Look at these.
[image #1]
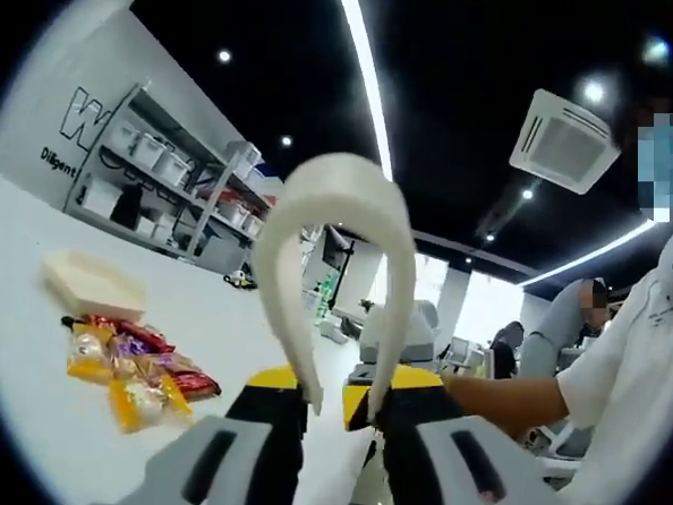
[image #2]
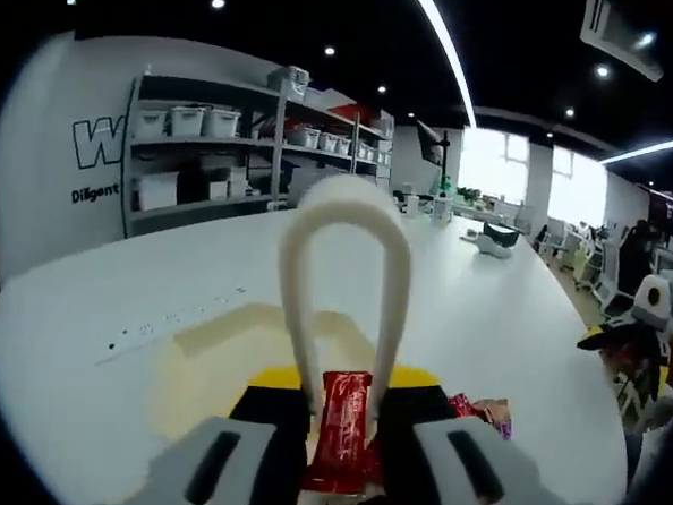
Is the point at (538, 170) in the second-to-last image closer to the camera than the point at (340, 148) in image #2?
Yes
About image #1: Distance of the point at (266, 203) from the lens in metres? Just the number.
3.28
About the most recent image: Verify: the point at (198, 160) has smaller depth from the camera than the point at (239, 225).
No
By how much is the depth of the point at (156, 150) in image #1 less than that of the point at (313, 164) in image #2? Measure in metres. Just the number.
1.91
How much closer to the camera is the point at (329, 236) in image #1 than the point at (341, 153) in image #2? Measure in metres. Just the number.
0.95
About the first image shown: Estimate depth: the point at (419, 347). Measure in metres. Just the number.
0.21
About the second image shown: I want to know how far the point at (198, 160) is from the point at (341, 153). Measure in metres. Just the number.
1.92
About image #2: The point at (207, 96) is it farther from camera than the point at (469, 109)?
No
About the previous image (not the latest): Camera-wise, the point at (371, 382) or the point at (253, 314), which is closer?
point at (371, 382)
